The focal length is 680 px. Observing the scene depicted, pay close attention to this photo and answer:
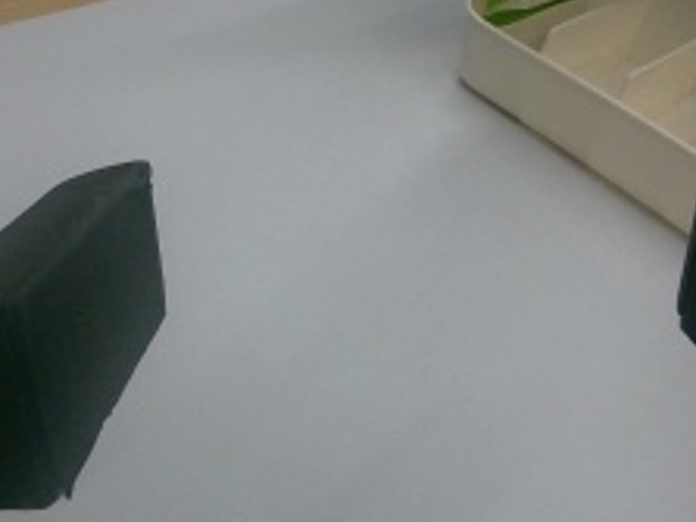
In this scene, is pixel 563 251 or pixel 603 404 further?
pixel 563 251

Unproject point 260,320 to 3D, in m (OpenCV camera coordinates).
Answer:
(-0.035, 0.024, 0.279)

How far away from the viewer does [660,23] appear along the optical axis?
0.433 m

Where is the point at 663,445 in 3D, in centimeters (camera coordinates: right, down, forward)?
(12.7, 7.4, 26.8)

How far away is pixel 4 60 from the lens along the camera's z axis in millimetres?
368

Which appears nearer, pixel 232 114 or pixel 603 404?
pixel 603 404

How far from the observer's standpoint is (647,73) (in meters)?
0.366

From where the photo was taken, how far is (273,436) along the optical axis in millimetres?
246

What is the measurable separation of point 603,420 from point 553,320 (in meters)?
0.051

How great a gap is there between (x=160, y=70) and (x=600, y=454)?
0.303 meters

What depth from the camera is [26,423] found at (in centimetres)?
7.0

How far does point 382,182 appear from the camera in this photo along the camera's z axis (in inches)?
13.75

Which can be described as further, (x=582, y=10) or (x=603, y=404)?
(x=582, y=10)

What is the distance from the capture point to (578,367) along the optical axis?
0.288 metres

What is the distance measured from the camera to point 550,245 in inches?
13.27

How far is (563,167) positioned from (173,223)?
0.716ft

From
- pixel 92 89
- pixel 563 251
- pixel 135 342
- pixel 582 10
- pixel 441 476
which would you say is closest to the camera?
pixel 135 342

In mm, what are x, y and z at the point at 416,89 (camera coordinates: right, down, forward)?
(43, -107, 416)

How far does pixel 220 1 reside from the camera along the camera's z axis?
45.0 centimetres

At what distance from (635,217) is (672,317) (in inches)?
2.65

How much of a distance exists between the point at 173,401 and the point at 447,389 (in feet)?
0.345

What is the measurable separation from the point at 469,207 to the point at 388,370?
0.113 metres

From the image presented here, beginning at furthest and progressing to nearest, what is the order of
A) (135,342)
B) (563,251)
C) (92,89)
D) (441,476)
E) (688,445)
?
(92,89) → (563,251) → (688,445) → (441,476) → (135,342)
